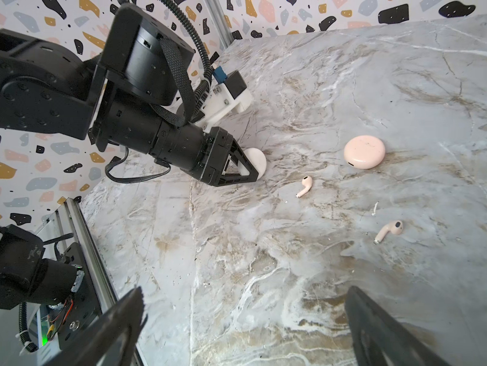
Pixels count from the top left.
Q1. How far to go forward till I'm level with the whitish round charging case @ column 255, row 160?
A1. The gripper's remaining advance to be level with the whitish round charging case @ column 255, row 160 is 24.9 cm.

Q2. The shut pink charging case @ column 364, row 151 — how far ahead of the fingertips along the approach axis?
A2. Ignoring sideways offset, the shut pink charging case @ column 364, row 151 is ahead of the fingertips along the approach axis by 19.8 cm.

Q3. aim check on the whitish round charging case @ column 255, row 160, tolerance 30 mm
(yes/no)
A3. no

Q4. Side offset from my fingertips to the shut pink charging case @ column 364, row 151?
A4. The sideways correction needed to align the end effector with the shut pink charging case @ column 364, row 151 is 16.5 cm right.

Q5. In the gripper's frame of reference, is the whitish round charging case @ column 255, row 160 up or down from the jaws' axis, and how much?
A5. The TCP, moving up or down in the gripper's own frame to center on the whitish round charging case @ column 255, row 160, needs to go 3.4 cm down.

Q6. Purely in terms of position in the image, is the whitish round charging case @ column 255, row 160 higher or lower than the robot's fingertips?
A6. In the image, the whitish round charging case @ column 255, row 160 appears higher than the robot's fingertips.

